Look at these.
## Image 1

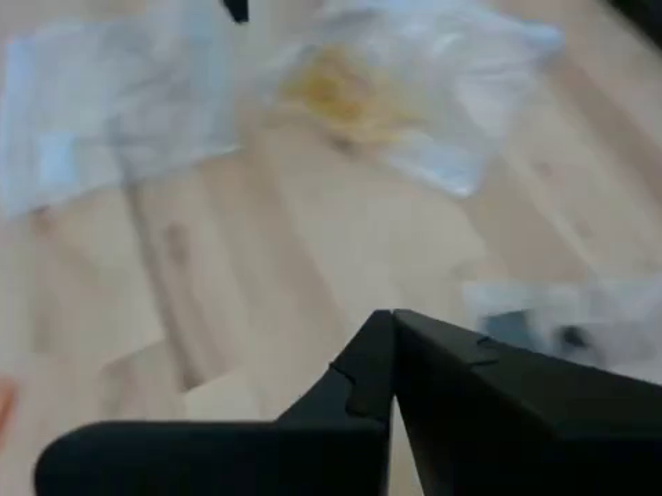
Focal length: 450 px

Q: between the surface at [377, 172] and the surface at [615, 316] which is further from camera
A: the surface at [377, 172]
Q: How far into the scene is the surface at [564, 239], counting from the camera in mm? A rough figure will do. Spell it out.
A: two hundred forty-two millimetres
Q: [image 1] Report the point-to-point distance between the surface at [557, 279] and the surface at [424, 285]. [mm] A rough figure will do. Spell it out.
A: seventy-one millimetres
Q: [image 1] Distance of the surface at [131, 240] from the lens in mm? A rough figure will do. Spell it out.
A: two hundred sixty-three millimetres
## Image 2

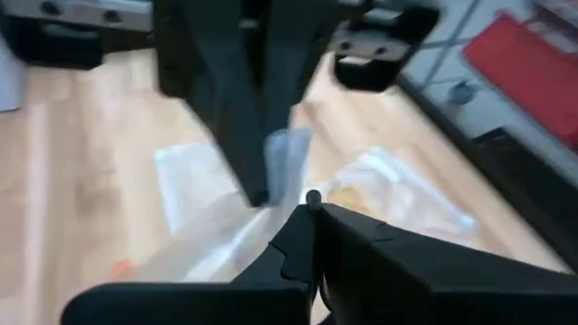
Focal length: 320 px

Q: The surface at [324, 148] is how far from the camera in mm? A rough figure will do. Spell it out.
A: four hundred thirty millimetres
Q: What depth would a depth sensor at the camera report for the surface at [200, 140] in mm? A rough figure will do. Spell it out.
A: four hundred three millimetres
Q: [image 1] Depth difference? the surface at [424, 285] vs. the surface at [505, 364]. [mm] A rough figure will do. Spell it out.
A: one hundred seventy-two millimetres
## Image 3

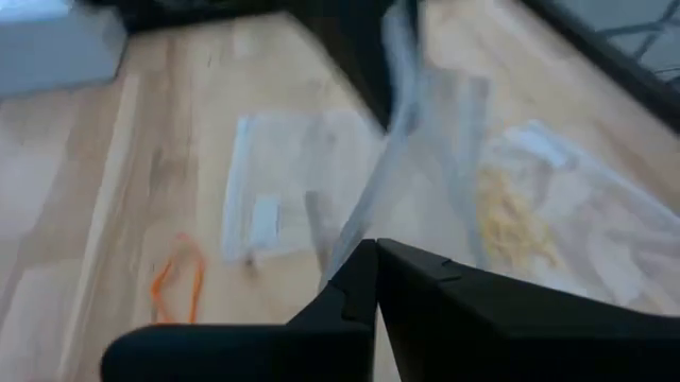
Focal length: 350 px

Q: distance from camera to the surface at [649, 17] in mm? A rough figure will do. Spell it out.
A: one thousand seven hundred ninety-six millimetres
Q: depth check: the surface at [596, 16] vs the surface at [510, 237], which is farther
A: the surface at [596, 16]
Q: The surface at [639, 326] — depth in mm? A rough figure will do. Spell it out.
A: forty-three millimetres
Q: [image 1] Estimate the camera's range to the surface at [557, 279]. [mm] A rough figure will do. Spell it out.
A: two hundred thirty-two millimetres
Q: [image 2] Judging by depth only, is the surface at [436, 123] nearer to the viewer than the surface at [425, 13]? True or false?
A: false
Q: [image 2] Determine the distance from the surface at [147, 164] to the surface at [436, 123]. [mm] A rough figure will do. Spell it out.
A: four hundred nineteen millimetres
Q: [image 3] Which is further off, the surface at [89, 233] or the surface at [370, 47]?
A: the surface at [89, 233]
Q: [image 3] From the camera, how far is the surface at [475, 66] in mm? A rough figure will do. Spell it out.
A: four hundred one millimetres
